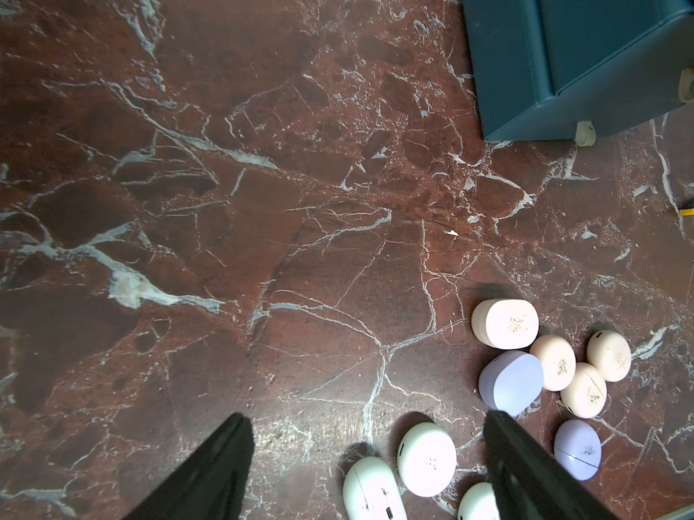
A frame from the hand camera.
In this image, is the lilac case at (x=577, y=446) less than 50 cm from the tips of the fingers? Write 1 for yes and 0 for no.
1

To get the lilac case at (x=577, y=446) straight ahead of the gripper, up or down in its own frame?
down

